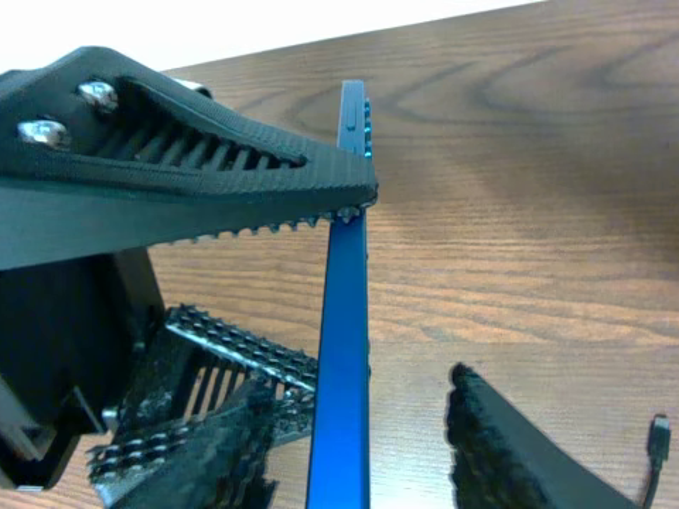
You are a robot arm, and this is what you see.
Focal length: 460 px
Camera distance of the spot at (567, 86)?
I'd say 43.5 centimeters.
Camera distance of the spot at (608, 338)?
I'd say 36.2 centimeters.
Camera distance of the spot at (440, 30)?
I'd say 50.0 centimeters.
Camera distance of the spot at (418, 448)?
I'd say 38.1 centimeters.
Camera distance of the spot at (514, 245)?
I'd say 40.7 centimeters.
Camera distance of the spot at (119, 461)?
I'd say 13.2 centimeters.
